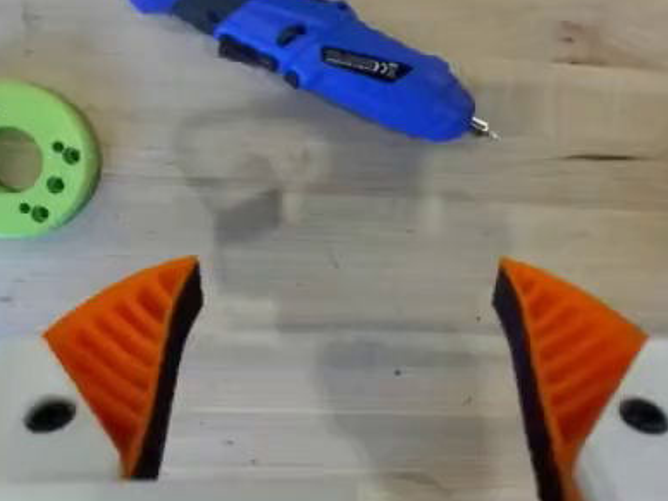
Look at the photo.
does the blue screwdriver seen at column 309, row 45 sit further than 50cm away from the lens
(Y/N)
N
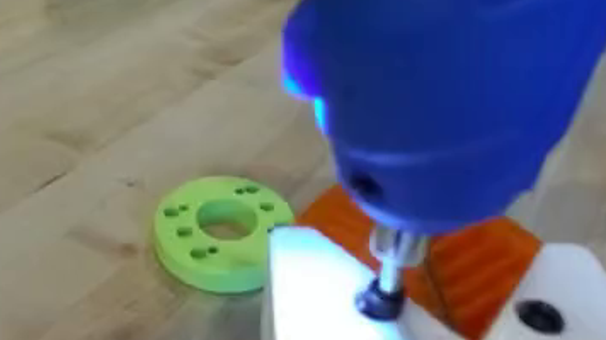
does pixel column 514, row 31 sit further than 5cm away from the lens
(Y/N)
Y
